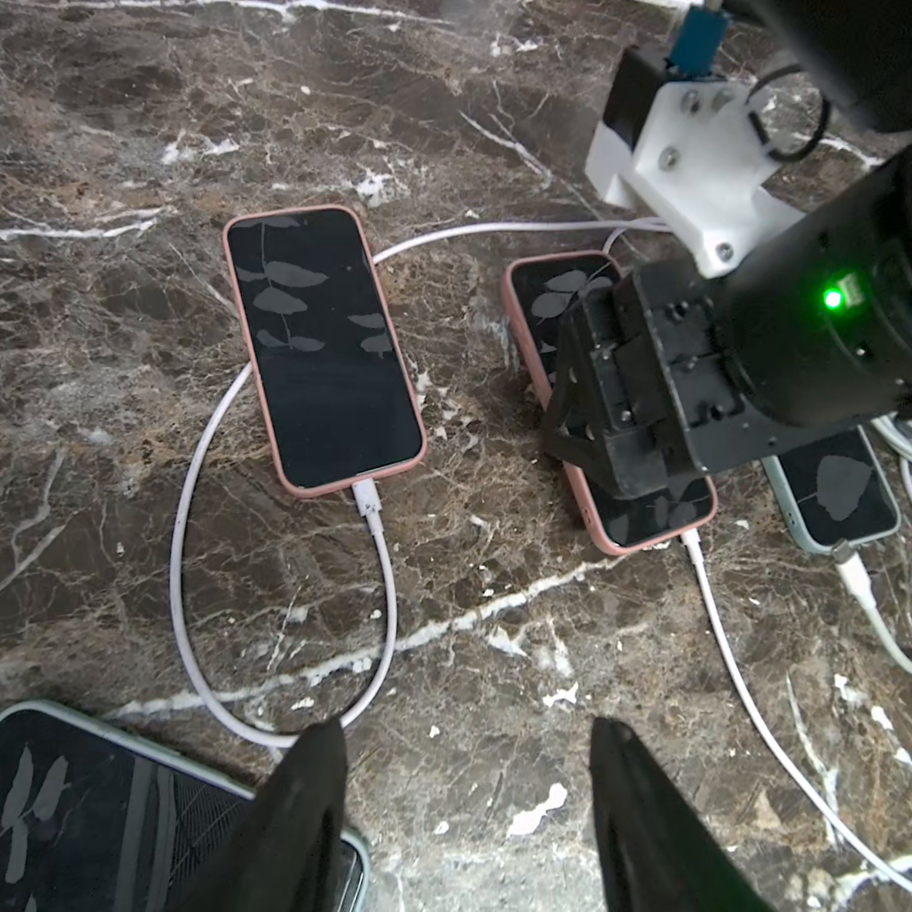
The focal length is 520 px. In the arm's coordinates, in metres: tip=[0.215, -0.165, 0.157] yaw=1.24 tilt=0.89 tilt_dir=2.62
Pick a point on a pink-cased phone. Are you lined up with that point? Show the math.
Pink-cased phone: pixel (605, 542)
Where the gripper would land if it went straight down: (389, 710)
Gap right in the picture: about 0.104 m
Gap up in the picture: about 0.071 m
Picture right, in the arm's axes = (cos(yaw), sin(yaw)) = (cos(1.24), sin(1.24)) = (0.325, 0.946)
Picture up, in the arm's axes = (-sin(yaw), cos(yaw)) = (-0.946, 0.325)
Move = gap right * picture right + gap up * picture up = 0.104 * (0.325, 0.946) + 0.071 * (-0.946, 0.325) = (-0.033, 0.121) m
New position = tip + move = (0.215, -0.165) + (-0.033, 0.121) = (0.182, -0.044) m
Length of the move = sqrt((-0.033)^2 + 0.121^2) = 0.125 m
Lined up (within 0.02 m)? 0.125 >= 0.02, so no
